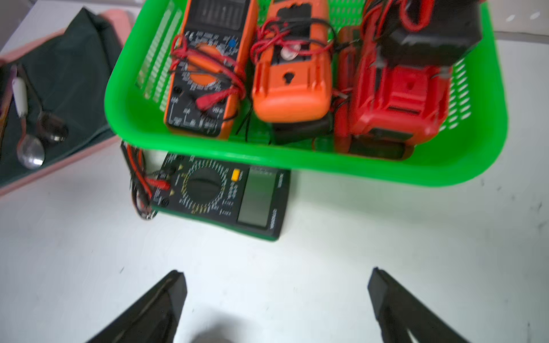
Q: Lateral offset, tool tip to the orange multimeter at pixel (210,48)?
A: 3.0in to the left, roughly.
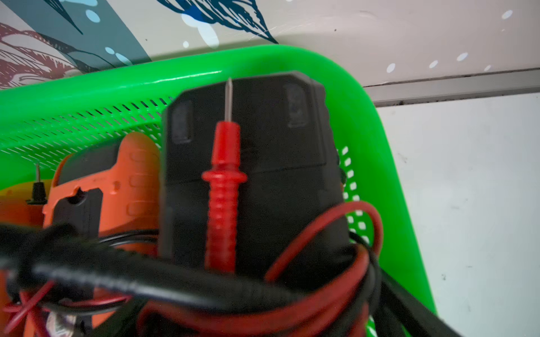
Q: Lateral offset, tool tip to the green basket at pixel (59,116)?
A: 6.5in to the left, roughly.
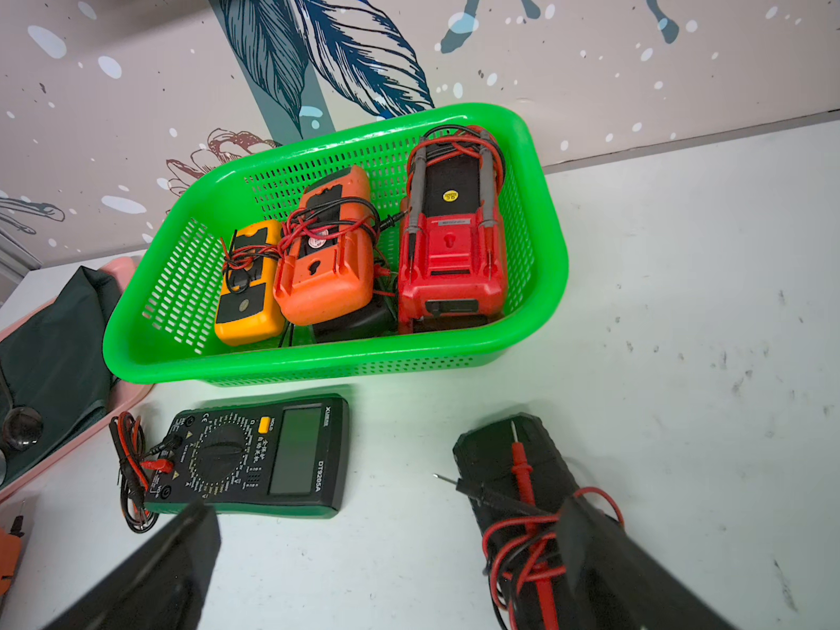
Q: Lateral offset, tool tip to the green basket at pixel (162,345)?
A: 8.5in to the left, roughly.
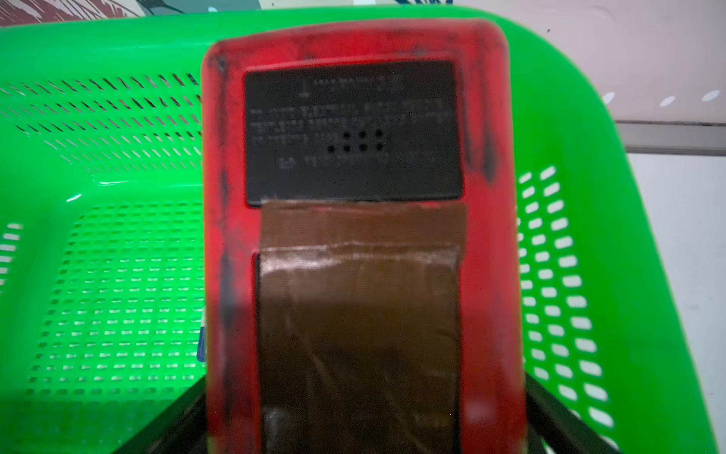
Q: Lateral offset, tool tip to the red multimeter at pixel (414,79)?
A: 0.5in to the right, roughly.
